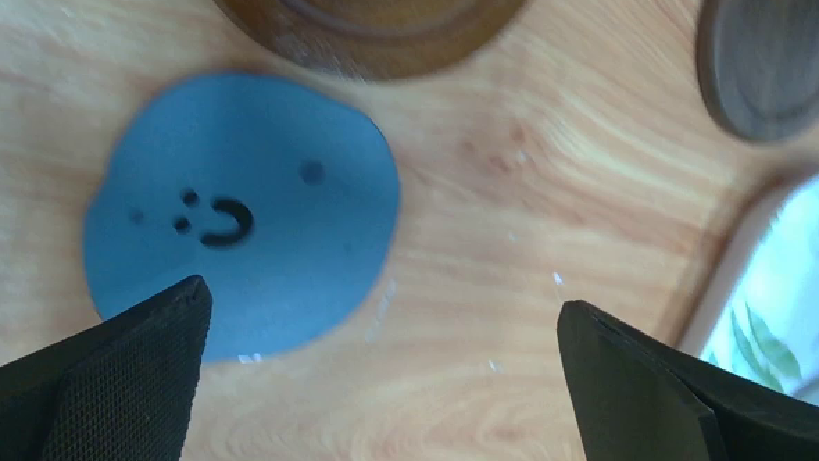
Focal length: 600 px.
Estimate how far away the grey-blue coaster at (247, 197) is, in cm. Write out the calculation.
Actual size ≈ 8.2 cm
Edge pixels: (110, 164), (378, 274)
Size in pixels = √((378 − 110)² + (274 − 164)²) = 290 px
Depth = focal length × actual size / size in pixels = 600 × 8.2 / 290 = 17.0 cm
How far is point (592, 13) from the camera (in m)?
0.19
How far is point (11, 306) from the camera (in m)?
0.15
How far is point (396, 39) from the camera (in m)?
0.16
